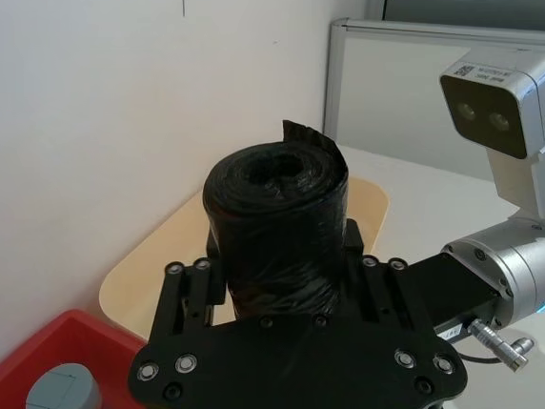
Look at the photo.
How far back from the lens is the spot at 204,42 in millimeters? 451 mm
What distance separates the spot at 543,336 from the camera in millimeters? 458 mm
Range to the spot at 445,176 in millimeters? 756 mm
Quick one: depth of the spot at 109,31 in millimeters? 342 mm
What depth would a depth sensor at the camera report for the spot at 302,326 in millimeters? 118 mm
